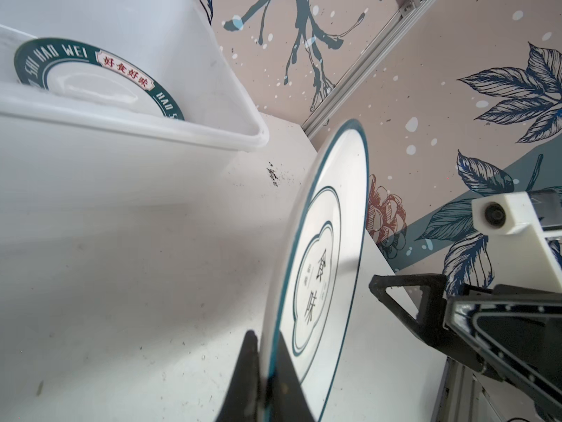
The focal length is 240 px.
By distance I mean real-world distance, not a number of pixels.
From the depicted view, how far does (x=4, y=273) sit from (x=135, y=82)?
0.891ft

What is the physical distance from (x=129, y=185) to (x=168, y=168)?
0.138 feet

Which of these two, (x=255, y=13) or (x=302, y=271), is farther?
(x=255, y=13)

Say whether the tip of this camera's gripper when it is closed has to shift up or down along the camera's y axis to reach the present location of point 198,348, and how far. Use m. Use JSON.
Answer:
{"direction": "down", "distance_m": 0.082}

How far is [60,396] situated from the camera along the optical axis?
16.2 centimetres

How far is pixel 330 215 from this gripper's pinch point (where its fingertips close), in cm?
8.5

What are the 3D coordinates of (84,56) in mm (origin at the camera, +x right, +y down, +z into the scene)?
(-256, -189, 283)

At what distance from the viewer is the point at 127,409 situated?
0.599ft

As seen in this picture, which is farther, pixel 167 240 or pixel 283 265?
pixel 167 240

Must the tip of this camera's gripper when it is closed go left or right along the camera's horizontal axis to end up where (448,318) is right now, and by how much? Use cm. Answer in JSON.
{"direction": "right", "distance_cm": 11.0}

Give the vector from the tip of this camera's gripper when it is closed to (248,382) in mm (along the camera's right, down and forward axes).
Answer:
(-1, -3, -27)

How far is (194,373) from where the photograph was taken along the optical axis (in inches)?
8.92

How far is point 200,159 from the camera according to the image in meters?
0.236

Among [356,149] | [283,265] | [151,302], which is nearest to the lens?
[283,265]

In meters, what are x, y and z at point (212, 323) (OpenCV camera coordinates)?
(-0.078, 0.118, 0.263)

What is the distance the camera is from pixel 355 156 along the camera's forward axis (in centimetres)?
15.8

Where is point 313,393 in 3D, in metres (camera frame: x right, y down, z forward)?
(0.021, 0.115, 0.164)

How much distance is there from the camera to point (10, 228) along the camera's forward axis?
0.187 m

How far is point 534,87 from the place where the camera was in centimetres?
50.5

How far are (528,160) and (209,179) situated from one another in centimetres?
63.2

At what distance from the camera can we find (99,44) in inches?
13.04

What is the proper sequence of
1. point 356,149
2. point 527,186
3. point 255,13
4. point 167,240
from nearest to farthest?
1. point 356,149
2. point 167,240
3. point 255,13
4. point 527,186

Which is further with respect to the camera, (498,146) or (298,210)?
(498,146)

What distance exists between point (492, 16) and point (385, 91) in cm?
23.2

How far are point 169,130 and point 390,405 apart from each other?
46.3cm

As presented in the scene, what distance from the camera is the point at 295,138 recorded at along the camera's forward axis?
28.16 inches
